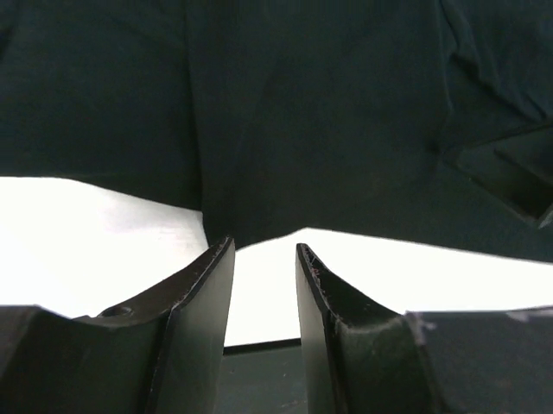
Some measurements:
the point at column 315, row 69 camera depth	20.7 centimetres
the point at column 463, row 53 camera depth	25.0 centimetres
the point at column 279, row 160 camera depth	21.5 centimetres
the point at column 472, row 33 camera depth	25.0 centimetres
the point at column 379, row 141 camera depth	24.4 centimetres
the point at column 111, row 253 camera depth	19.2 centimetres
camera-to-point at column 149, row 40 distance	16.7 centimetres
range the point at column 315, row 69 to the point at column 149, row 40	9.6 centimetres
